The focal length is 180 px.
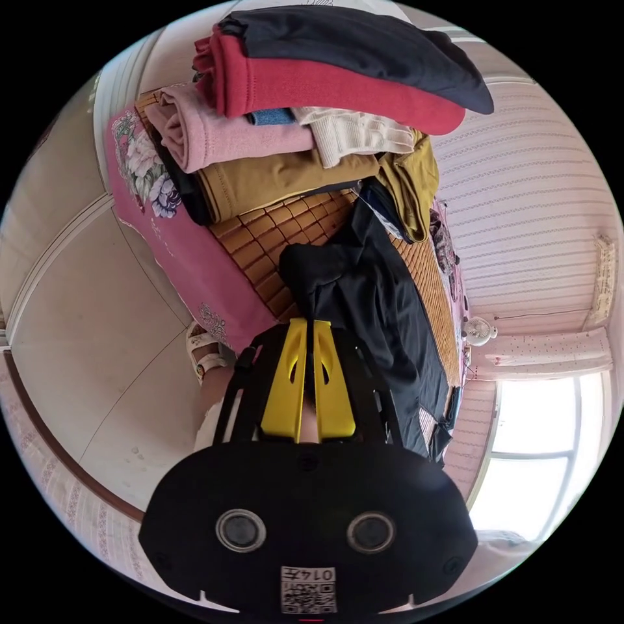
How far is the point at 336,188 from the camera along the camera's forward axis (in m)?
0.259

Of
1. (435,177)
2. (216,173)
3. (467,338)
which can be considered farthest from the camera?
(467,338)

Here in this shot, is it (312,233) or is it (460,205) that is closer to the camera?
(312,233)

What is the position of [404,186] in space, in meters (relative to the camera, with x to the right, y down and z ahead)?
(0.183, -0.267, 0.287)

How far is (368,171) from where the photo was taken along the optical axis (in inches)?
9.00

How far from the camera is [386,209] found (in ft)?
1.104

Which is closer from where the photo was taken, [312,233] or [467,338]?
[312,233]

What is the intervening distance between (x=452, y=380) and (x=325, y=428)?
48.15 inches

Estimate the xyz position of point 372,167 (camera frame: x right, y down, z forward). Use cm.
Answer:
(9.6, -24.8, 23.0)

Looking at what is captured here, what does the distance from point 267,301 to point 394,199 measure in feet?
1.084

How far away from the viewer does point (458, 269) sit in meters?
1.315

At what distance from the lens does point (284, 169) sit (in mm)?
145

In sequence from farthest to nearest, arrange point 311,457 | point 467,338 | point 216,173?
point 467,338 → point 216,173 → point 311,457

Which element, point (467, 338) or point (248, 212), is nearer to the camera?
point (248, 212)

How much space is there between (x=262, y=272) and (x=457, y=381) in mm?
1489

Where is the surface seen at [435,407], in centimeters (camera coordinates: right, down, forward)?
(51.9, 38.1, 62.5)

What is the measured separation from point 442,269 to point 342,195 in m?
0.829

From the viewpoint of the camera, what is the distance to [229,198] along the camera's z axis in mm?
129

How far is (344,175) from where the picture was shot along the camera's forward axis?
7.91 inches

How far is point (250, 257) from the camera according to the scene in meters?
0.183

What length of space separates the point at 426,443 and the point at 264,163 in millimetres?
983

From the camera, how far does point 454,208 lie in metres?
1.239

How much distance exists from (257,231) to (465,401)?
2412mm
